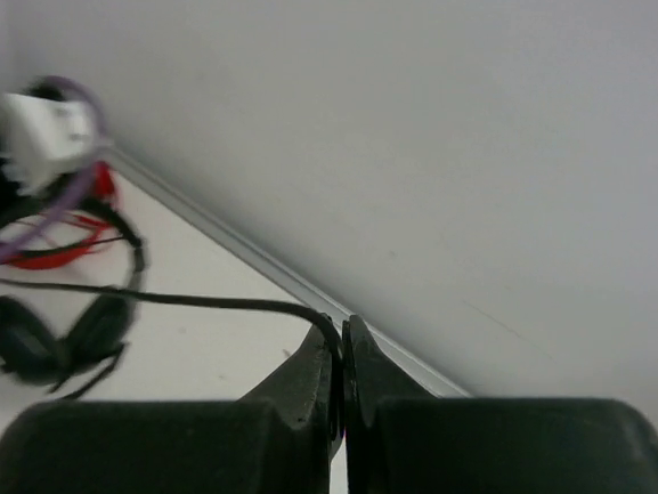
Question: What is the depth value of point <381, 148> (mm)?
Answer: about 613 millimetres

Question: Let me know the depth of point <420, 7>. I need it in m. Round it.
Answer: about 0.49 metres

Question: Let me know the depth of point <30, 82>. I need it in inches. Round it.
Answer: about 33 inches

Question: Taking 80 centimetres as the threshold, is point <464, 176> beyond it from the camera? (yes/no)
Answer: no

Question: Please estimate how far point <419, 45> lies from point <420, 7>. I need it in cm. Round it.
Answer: about 4 centimetres

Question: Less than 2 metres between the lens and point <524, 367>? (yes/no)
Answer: yes

